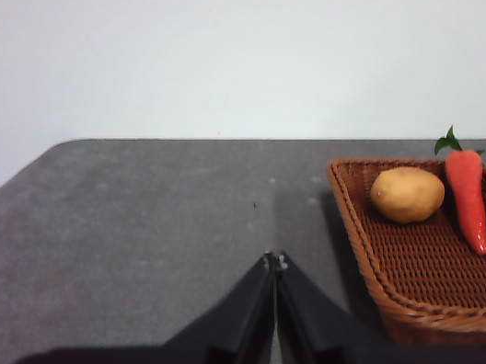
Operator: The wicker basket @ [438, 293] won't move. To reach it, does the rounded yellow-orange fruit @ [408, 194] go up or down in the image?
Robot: down
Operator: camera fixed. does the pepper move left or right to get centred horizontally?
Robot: left
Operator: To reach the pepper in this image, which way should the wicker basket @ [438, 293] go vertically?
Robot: up
